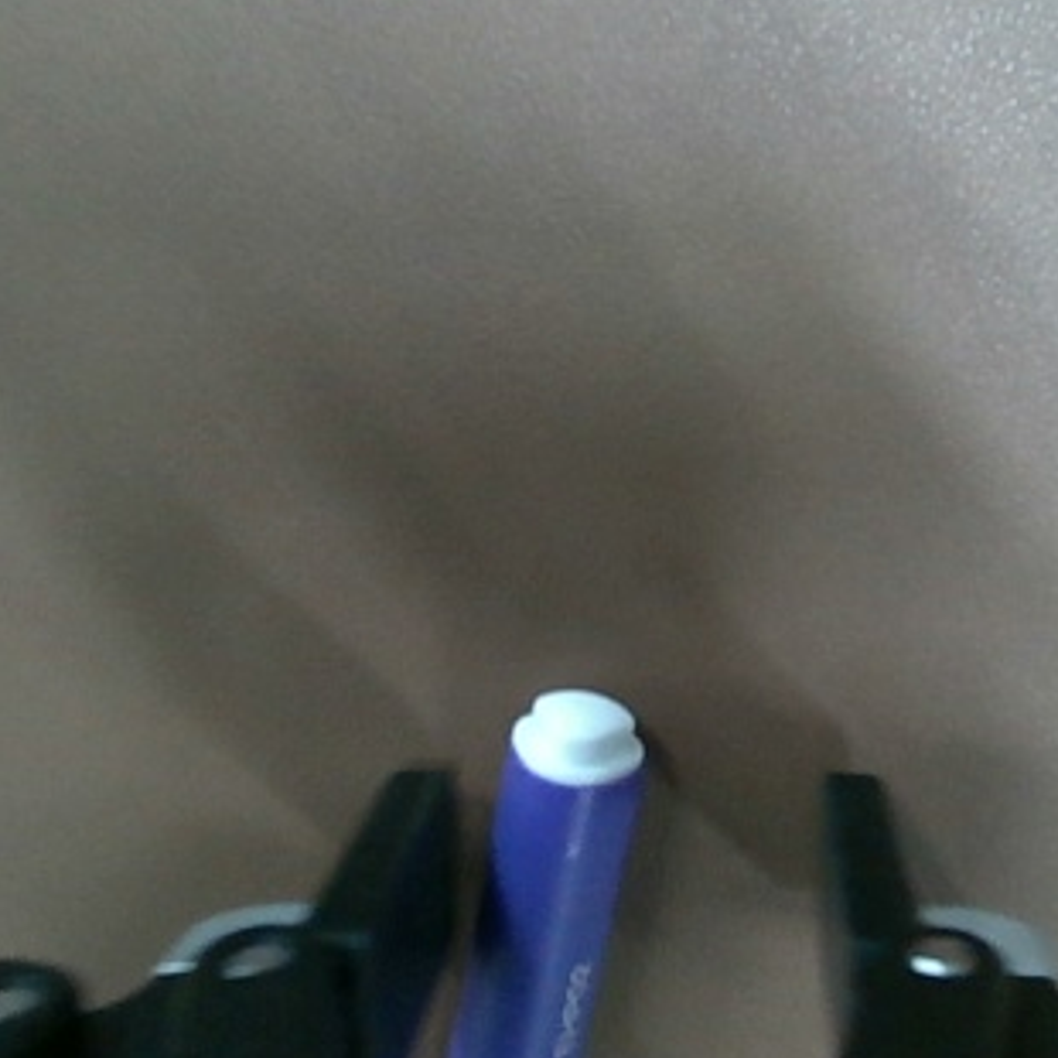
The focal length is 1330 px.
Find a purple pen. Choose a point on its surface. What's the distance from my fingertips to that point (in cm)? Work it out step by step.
Where the fingertips would meet: at (630, 849), depth ~ 16.4 cm
Purple pen: at (551, 916), depth ~ 14.6 cm
Ahead = object depth - fingertip depth = 14.6 - 16.4 = -1.8 cm
Right of the fingertips ~ -0.8 cm
Down from the fingertips ~ 0.0 cm
Distance = sqrt(ahead**2 + right**2 + down**2) = sqrt((-1.8)**2 + (-0.8)**2 + 0.0**2) = 2.0 cm
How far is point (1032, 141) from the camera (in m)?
0.14
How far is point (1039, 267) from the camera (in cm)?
14.5
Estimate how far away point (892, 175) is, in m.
0.14
